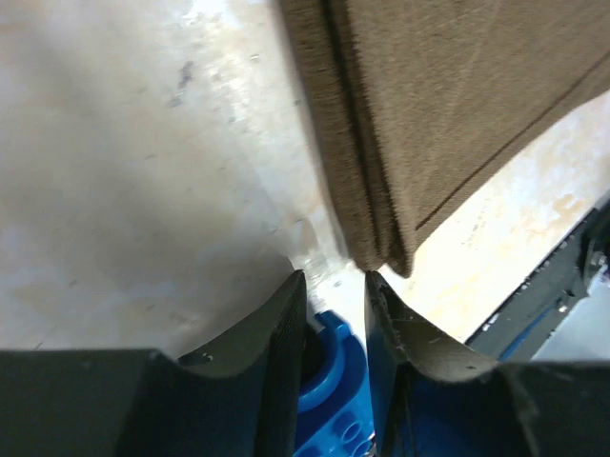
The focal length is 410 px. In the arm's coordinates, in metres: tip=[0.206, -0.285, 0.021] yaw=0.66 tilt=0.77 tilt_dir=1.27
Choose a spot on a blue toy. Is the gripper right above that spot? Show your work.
Blue toy: pixel (335, 411)
Spot straight below the gripper: (316, 269)
Offset right in the image ≈ -0.019 m, after correcting for the viewing angle (in raw pixels, the point is right of the landing spot)
Offset up in the image ≈ -0.031 m
Image right, in the arm's axes = (cos(yaw), sin(yaw)) = (cos(0.66), sin(0.66)) = (0.790, 0.613)
Image up, in the arm's axes = (-sin(yaw), cos(yaw)) = (-0.613, 0.790)
Move = offset right × image right + offset up × image up = -0.019 × (0.790, 0.613) + (-0.031) × (-0.613, 0.790) = (0.004, -0.036) m
Target = tip + move = (0.206, -0.285) + (0.004, -0.036) = (0.210, -0.321) m
Length of the move = √(0.004² + (-0.036)²) = 0.036 m
Lined up (within 0.02 m)? 0.036 ≥ 0.02, so no
